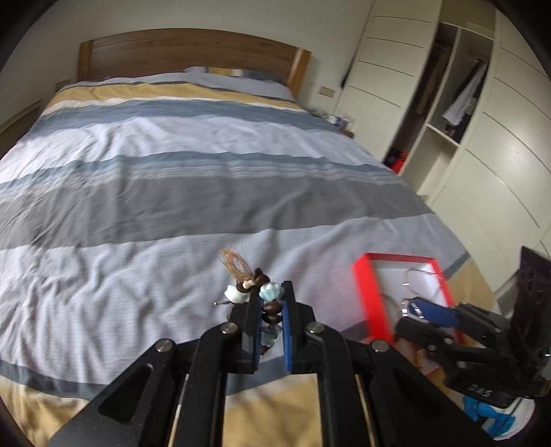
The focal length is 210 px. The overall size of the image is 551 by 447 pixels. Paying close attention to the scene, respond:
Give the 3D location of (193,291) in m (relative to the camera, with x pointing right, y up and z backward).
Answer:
(-0.089, -0.067, -0.221)

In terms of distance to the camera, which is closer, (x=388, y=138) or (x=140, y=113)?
(x=140, y=113)

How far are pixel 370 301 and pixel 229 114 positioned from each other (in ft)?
2.653

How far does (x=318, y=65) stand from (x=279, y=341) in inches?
81.34

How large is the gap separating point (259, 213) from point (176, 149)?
0.919 feet

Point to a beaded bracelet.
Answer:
(270, 307)

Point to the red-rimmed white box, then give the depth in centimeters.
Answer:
(365, 289), 27.3 centimeters

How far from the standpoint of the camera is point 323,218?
378mm

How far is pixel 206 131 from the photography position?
22.17 inches

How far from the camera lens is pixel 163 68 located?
3.310 feet

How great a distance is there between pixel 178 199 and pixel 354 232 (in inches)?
12.26

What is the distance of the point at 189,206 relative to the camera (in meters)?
0.315

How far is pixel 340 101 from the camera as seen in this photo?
1.742 m

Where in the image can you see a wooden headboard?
(186, 51)

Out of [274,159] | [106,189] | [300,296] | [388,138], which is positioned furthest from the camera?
[388,138]

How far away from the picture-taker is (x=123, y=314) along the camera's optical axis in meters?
0.169

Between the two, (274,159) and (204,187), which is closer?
(204,187)

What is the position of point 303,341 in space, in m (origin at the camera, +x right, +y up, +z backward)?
(0.012, -0.042, -0.072)

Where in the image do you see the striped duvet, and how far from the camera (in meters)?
[172,172], 0.370 meters

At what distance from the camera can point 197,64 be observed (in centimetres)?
109.5

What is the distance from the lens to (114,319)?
16.1 centimetres
